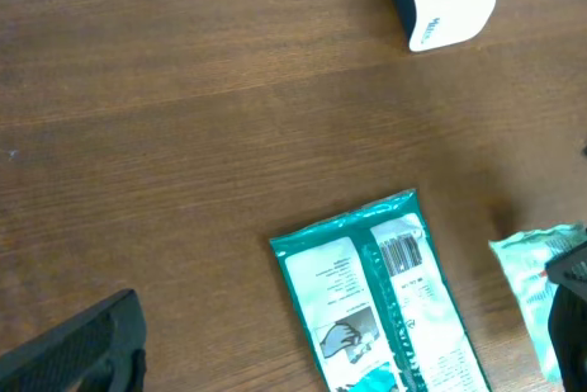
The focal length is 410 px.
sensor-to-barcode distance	0.368 m.
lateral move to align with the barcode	Right: 0.046 m.
